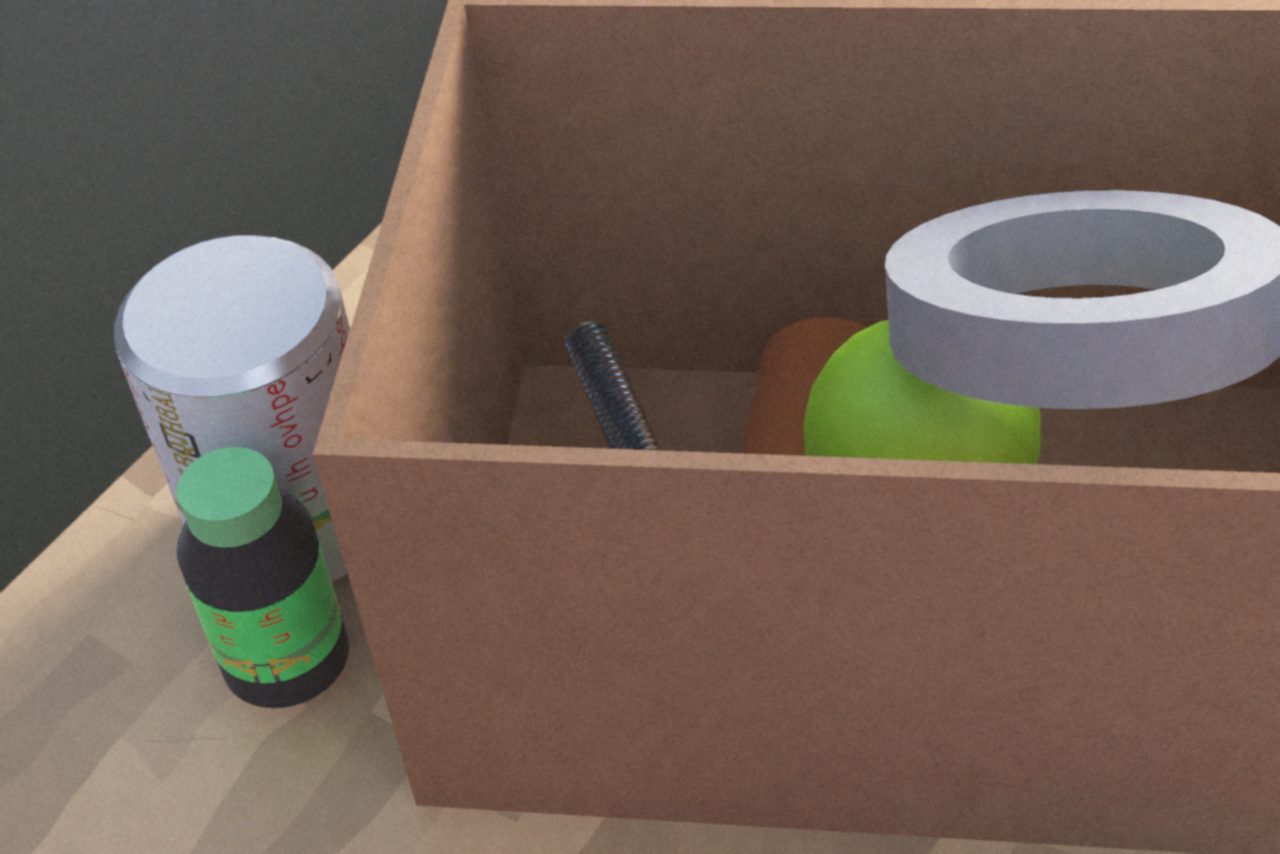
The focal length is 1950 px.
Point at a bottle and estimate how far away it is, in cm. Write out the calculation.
Pixel: (258, 581)
Endpoints: (192, 598), (322, 555)
Apparent size = sqrt((322 - 192)^2 + (598 - 555)^2) = 137 px
Real size ≈ 4.3 cm
Distance from the camera = focal length * real size / apparent size = 1950 * 4.3 / 137 = 61.2 cm
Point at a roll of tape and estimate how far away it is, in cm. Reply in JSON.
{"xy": [1089, 334], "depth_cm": 50.0}
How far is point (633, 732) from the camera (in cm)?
58.1
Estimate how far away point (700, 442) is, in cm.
71.9
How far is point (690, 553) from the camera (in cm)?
51.4
